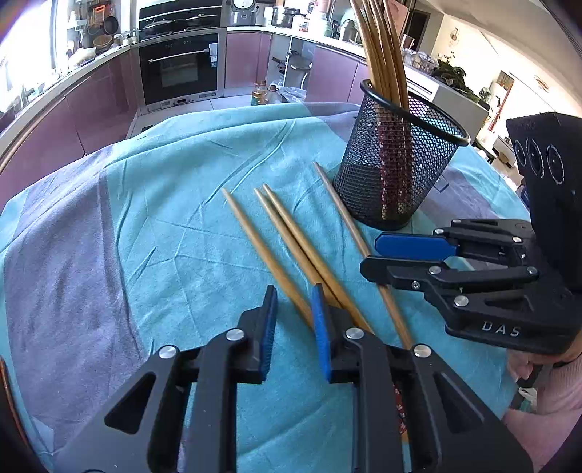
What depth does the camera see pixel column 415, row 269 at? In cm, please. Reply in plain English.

Roughly 10.7 cm.

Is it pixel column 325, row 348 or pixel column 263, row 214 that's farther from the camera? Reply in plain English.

I'd go with pixel column 263, row 214.

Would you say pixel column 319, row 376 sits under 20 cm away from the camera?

yes

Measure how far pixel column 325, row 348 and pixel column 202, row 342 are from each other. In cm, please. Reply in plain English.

6.8 cm

